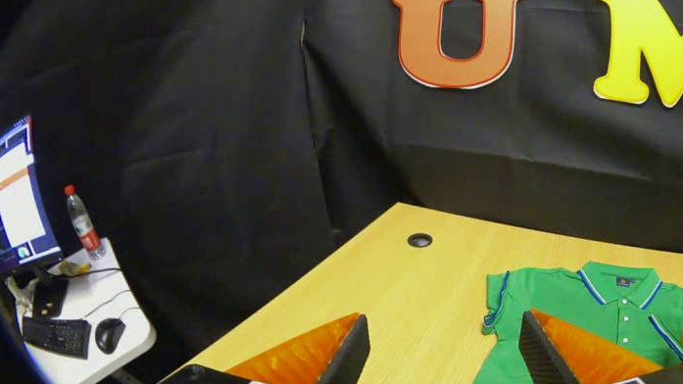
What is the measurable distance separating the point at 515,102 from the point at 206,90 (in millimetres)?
662

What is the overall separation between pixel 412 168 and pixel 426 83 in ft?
0.771

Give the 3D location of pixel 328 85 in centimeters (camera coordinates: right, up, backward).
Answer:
(-4.7, 30.0, -75.7)

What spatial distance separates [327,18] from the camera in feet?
2.180

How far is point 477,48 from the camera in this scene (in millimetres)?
537

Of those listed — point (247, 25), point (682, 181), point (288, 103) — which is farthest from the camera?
point (288, 103)

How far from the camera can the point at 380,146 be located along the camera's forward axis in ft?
2.521

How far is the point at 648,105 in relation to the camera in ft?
1.119

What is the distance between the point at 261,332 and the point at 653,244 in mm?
798

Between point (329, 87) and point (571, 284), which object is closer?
point (571, 284)

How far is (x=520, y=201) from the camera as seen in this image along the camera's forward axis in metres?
0.597

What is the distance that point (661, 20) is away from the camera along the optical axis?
252mm

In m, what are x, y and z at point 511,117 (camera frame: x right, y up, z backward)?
(0.329, 0.176, -0.542)

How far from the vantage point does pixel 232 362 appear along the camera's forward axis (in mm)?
392

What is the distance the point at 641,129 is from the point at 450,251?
475 mm

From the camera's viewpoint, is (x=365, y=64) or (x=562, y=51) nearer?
(x=562, y=51)

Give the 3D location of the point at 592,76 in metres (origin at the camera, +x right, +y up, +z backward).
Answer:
(0.439, 0.255, -0.403)

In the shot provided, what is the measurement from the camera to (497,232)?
614mm

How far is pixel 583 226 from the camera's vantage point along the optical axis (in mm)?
516

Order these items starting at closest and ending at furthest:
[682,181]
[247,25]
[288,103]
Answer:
[682,181]
[247,25]
[288,103]

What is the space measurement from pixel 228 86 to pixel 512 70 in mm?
609

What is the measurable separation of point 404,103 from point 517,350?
0.612 m

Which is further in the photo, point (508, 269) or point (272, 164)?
point (272, 164)
